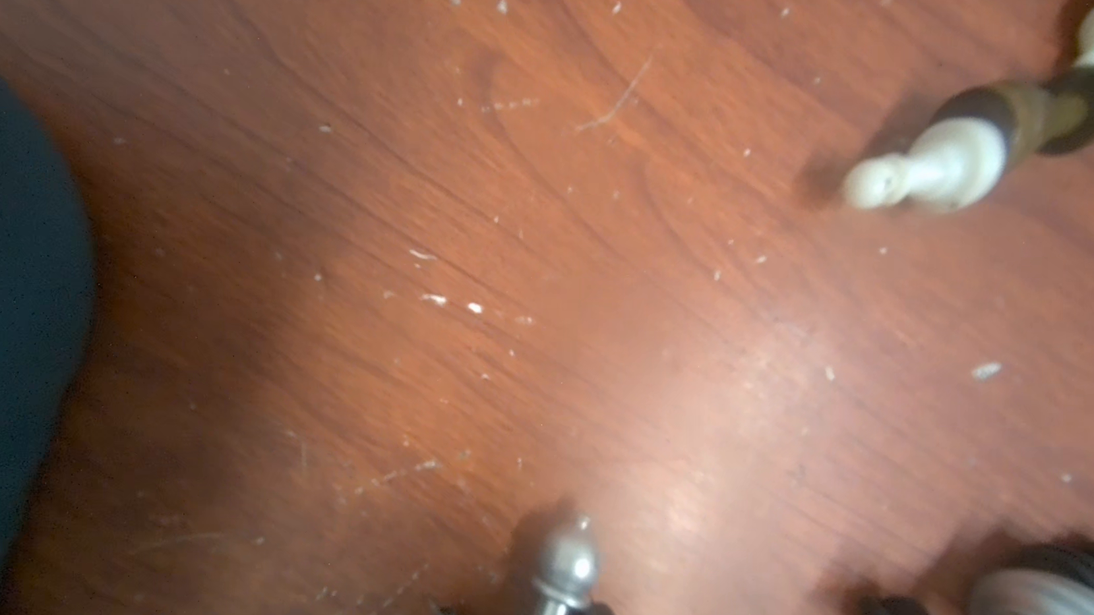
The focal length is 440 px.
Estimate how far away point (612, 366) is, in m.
0.10
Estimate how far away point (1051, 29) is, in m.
0.09
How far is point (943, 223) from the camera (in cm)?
9.6
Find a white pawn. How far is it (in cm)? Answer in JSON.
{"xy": [951, 169], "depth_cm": 8.5}
